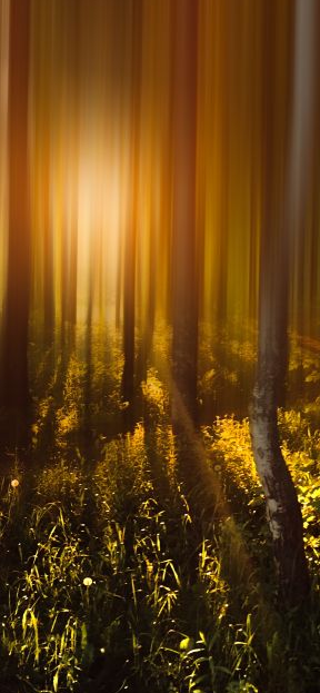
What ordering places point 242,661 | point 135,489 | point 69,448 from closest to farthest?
point 242,661 < point 135,489 < point 69,448

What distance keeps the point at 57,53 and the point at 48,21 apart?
493 mm

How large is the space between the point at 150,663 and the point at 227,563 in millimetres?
1020

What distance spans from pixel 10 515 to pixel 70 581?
1.13 meters

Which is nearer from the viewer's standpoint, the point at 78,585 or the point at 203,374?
the point at 78,585

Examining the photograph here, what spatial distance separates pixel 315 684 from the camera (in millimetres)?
2999

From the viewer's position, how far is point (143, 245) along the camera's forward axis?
13.8 meters

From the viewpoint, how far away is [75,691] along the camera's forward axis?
289 centimetres

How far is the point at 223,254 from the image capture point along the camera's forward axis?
14.6m

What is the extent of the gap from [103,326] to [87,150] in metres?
6.64

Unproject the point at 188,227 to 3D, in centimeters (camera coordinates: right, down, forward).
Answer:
(31, -131, 609)

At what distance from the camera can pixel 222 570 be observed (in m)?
3.82

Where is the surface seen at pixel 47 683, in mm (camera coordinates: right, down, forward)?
(-602, 1795, 2913)

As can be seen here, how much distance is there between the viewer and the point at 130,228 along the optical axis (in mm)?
9153

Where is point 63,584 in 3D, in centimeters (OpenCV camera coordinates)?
(-65, 160, 369)

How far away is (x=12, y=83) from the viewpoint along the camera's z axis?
6.42 meters

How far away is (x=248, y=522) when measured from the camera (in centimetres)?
440

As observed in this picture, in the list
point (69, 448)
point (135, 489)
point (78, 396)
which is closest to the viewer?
point (135, 489)

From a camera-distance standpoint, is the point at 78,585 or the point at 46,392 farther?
the point at 46,392

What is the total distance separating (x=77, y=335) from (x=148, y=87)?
19.7ft

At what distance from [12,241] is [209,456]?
12.0 ft

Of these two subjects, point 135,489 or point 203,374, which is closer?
point 135,489

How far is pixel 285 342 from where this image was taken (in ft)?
11.5
